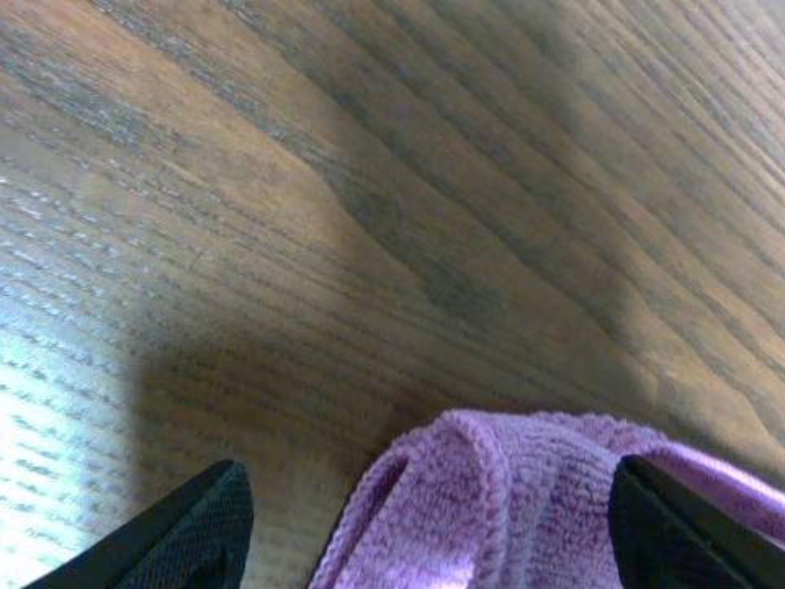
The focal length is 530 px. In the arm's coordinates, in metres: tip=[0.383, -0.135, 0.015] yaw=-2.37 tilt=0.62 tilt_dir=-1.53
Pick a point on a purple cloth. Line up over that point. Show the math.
Purple cloth: pixel (476, 508)
Going straight down, the gripper lands at: (370, 448)
Offset right in the picture ≈ 0.016 m
Offset up in the picture ≈ -0.009 m
Picture right, in the arm's axes = (cos(yaw), sin(yaw)) = (cos(-2.37), sin(-2.37)) = (-0.717, -0.697)
Picture up, in the arm's axes = (-sin(yaw), cos(yaw)) = (0.697, -0.717)
Move = offset right × picture right + offset up × picture up = 0.016 × (-0.717, -0.697) + (-0.009) × (0.697, -0.717) = (-0.018, -0.005) m
New position = tip + move = (0.383, -0.135) + (-0.018, -0.005) = (0.365, -0.140) m
Length of the move = √((-0.018)² + (-0.005)²) = 0.019 m
Lined up before moving (within 0.02 m)? 0.019 < 0.02, so yes
